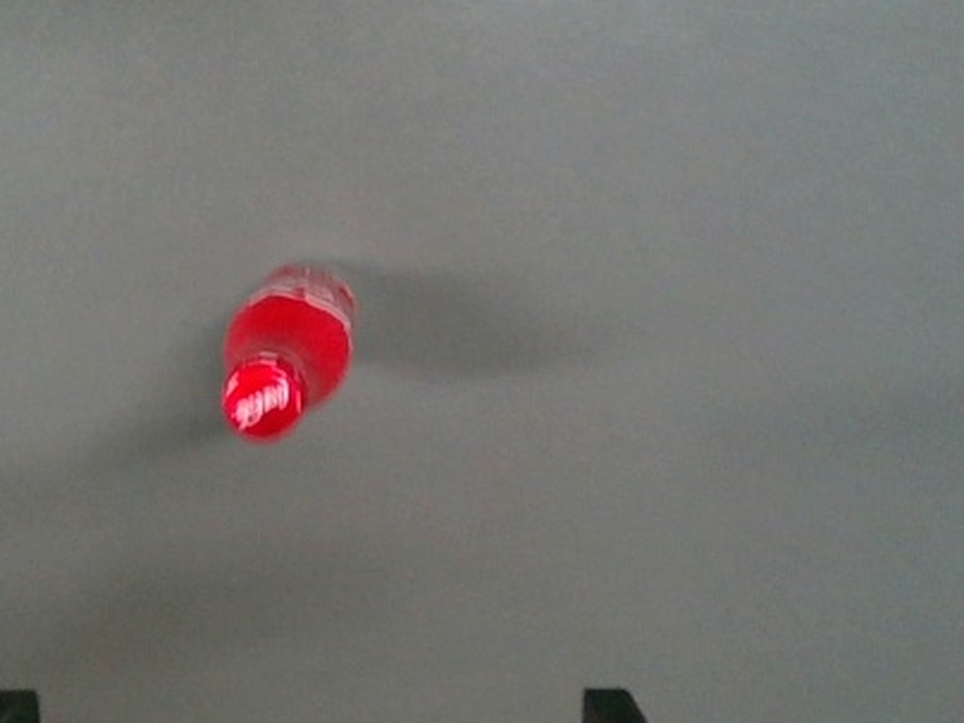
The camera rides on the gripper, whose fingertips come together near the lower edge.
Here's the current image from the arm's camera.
Query: What's the remaining forward stroke to the red cap?
Result: 15.3cm
Query: From the wrist camera view, is the red cap on the gripper's left side?
Result: Yes
Query: Camera frame question: should the TCP go up or down to point at the red cap?
Result: Up
